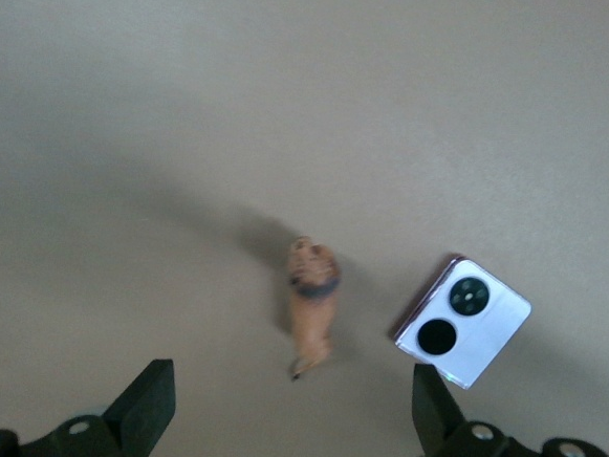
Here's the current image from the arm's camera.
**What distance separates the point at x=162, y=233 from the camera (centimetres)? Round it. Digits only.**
30

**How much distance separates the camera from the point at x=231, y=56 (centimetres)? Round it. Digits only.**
28

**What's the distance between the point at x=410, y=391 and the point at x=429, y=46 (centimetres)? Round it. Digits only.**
26

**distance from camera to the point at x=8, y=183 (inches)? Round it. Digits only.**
12

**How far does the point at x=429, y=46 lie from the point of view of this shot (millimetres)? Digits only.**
279

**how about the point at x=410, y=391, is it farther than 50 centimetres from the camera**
No

